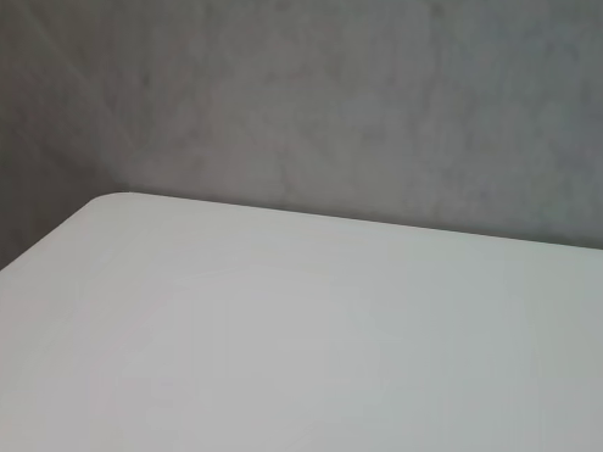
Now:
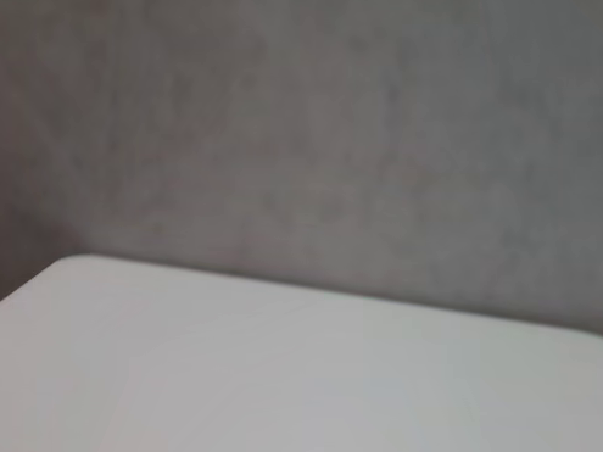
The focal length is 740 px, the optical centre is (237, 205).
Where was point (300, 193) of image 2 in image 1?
[342, 121]
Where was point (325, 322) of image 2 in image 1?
[372, 254]
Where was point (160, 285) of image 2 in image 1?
[199, 221]
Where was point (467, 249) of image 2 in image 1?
[520, 174]
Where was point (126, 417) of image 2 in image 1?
[172, 354]
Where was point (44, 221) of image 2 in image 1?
[79, 159]
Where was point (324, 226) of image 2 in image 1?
[368, 155]
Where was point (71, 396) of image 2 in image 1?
[116, 334]
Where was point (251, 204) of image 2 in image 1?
[291, 134]
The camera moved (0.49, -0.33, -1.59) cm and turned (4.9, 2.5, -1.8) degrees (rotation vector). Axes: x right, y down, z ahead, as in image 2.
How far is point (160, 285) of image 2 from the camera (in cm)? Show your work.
In image 1: (199, 221)
Lens distortion: small
Corrected for the turn = (199, 221) rotated by (-4.9, -2.5, 1.8) degrees = (165, 283)
Disparity in x = 165 - 160 = 5 px, too small to triangulate
Depth by eye ~ 50.9 cm
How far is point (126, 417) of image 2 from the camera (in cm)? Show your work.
In image 1: (172, 354)
Lens distortion: small
Corrected for the turn = (172, 354) rotated by (-4.9, -2.5, 1.8) degrees = (132, 419)
Disparity in x = 132 - 126 = 6 px, too small to triangulate
Depth by eye ~ 35.0 cm
